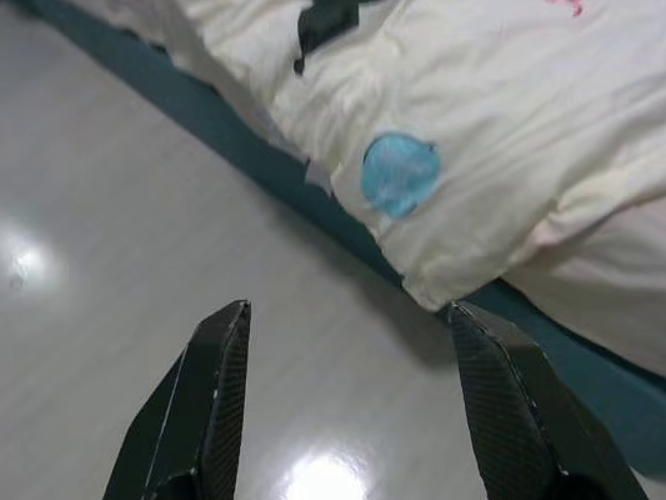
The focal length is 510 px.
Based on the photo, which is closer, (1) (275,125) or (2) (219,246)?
(1) (275,125)

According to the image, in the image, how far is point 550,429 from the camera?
0.237 ft

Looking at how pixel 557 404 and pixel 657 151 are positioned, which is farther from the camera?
pixel 657 151

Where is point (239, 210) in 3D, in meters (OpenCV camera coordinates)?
(-0.170, -0.070, 0.928)

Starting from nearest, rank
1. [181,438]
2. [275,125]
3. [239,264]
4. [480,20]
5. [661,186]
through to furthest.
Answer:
[181,438] < [661,186] < [480,20] < [275,125] < [239,264]

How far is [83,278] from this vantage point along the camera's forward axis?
867 millimetres

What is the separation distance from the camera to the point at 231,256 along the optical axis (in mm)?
877

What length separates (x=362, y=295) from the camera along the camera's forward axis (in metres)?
0.841

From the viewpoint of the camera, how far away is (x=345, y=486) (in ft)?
2.250

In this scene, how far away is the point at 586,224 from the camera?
17.29 inches

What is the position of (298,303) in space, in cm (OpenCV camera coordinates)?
(-5.7, 8.7, 83.2)

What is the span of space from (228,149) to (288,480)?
1.870 ft

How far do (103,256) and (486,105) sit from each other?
2.309 feet

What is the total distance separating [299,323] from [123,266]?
32.8 centimetres

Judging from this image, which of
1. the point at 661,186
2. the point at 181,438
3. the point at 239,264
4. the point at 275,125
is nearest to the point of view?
the point at 181,438

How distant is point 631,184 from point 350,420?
47.9cm

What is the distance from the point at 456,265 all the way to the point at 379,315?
34.0 centimetres

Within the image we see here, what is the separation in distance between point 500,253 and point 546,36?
0.204 m

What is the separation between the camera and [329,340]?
0.801m

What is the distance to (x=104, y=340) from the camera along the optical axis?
0.812 m

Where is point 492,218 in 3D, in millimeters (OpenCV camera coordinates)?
(141, -28, 461)

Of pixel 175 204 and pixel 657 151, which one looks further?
pixel 175 204

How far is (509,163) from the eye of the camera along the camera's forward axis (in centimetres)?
44.3
